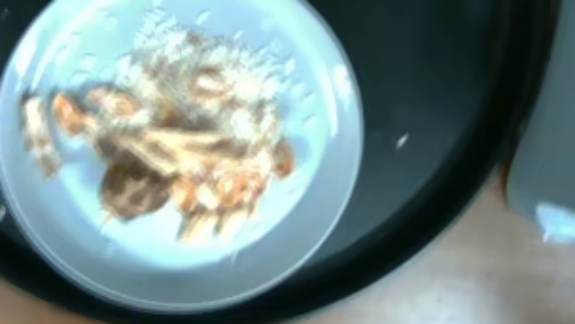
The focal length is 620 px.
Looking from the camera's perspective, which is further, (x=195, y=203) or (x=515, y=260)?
(x=515, y=260)

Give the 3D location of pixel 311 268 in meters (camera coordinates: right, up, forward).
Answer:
(0.014, -0.064, 0.369)

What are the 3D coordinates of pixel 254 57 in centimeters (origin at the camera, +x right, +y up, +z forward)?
(-1.7, 5.5, 32.8)

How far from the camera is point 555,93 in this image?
345mm

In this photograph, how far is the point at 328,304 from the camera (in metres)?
0.36

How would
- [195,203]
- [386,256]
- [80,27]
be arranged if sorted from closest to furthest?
[80,27], [195,203], [386,256]

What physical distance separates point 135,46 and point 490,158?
21.0 cm

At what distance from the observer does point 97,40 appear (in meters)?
0.31

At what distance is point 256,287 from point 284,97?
0.11m

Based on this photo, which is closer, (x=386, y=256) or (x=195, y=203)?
(x=195, y=203)

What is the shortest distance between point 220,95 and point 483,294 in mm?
215

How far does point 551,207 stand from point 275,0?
0.19 meters

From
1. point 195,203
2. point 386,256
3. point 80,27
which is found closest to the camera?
point 80,27

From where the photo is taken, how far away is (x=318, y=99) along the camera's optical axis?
1.120 feet

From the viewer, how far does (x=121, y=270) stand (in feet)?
1.15

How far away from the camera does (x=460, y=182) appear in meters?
0.36

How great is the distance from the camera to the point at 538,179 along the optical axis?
1.146 feet

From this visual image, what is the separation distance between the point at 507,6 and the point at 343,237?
0.542 ft

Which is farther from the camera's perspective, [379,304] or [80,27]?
[379,304]

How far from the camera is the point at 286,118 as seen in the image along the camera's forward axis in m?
0.34

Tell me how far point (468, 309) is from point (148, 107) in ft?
0.79

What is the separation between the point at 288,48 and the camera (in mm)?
332

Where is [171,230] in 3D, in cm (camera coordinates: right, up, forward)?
(-6.5, -3.8, 34.8)
